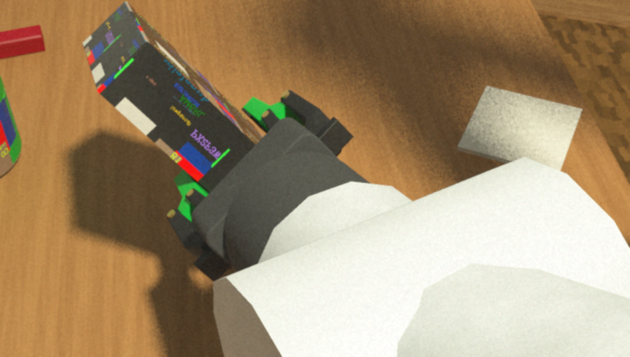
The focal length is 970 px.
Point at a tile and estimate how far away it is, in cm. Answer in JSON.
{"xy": [520, 129], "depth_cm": 70.6}
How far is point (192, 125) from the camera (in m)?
0.515
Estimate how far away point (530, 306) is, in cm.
25.7
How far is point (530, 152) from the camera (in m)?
0.688
